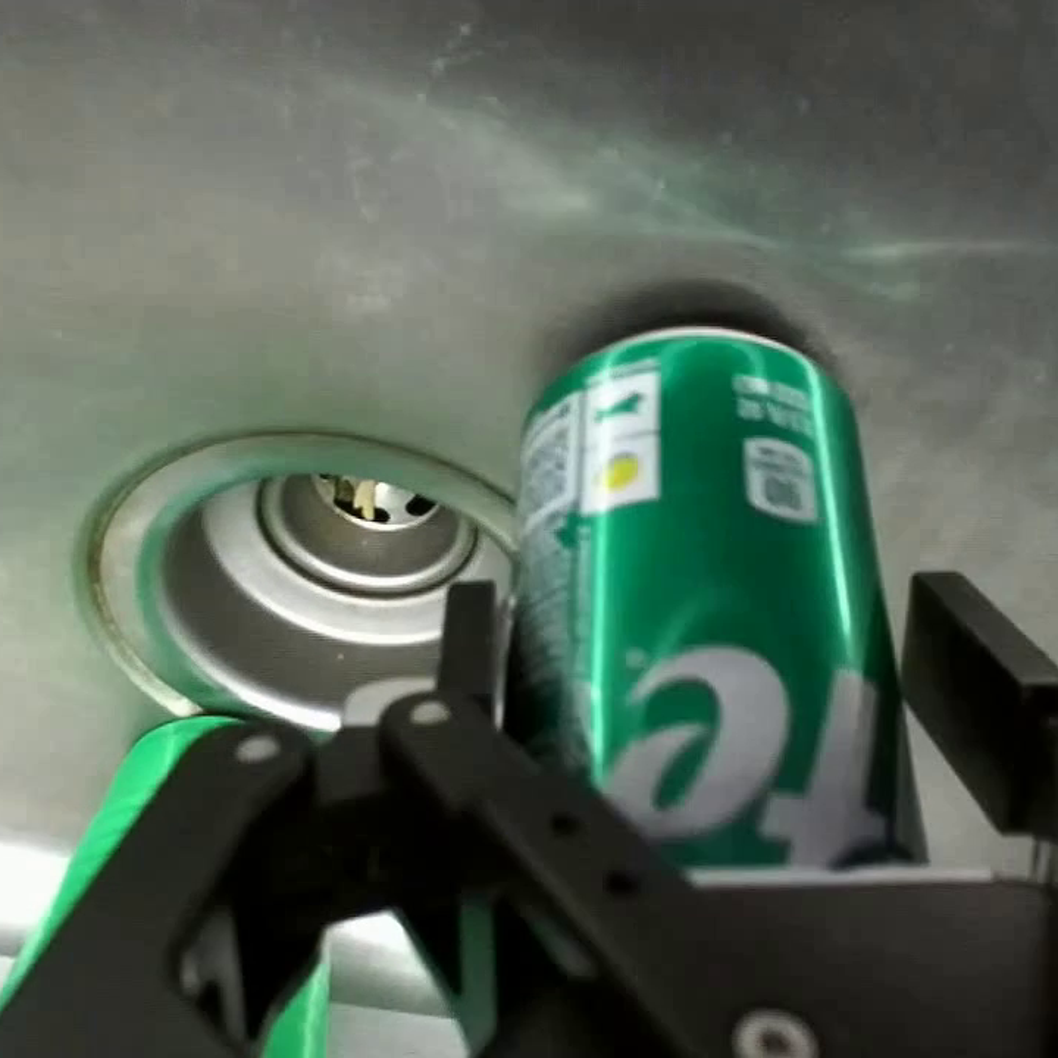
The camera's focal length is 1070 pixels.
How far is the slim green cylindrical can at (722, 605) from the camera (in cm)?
15.0
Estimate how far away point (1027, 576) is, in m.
0.216
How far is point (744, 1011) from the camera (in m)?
0.072
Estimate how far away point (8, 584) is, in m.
0.237
